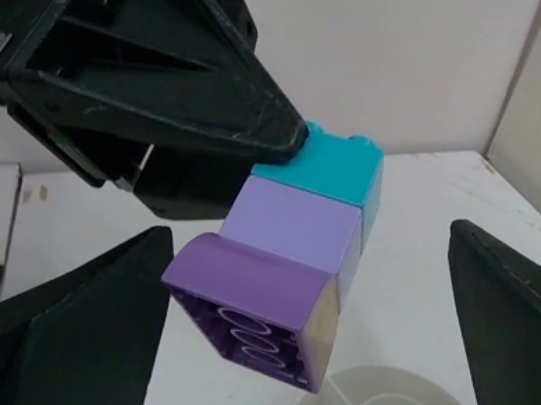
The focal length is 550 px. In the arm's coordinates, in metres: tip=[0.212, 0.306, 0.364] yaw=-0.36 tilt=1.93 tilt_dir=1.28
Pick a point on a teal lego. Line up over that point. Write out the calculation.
Teal lego: at (335, 167)
Where the gripper would land: (311, 235)
Error right in the image ≈ 0.004 m
Error up in the image ≈ 0.008 m
Image right, in the arm's axes = (cos(yaw), sin(yaw)) = (cos(-0.36), sin(-0.36)) = (0.936, -0.352)
Image up, in the arm's axes = (-sin(yaw), cos(yaw)) = (0.352, 0.936)
Move = error right × image right + error up × image up = 0.004 × (0.936, -0.352) + 0.008 × (0.352, 0.936) = (0.007, 0.006) m
New position = tip + move = (0.212, 0.306) + (0.007, 0.006) = (0.219, 0.312) m
Length of the move = √(0.007² + 0.006²) = 0.009 m
Lined up to begin with (within 0.02 m)? 0.009 < 0.02, so yes
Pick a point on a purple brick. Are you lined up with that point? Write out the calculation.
Purple brick: at (264, 306)
Where the gripper would land: (311, 235)
Error right in the image ≈ -0.010 m
Error up in the image ≈ -0.031 m
Image right, in the arm's axes = (cos(yaw), sin(yaw)) = (cos(-0.36), sin(-0.36)) = (0.936, -0.352)
Image up, in the arm's axes = (-sin(yaw), cos(yaw)) = (0.352, 0.936)
Move = error right × image right + error up × image up = -0.010 × (0.936, -0.352) + (-0.031) × (0.352, 0.936) = (-0.020, -0.025) m
New position = tip + move = (0.212, 0.306) + (-0.020, -0.025) = (0.192, 0.281) m
Length of the move = √((-0.020)² + (-0.025)²) = 0.032 m
Lined up (within 0.02 m)? 0.032 ≥ 0.02, so no
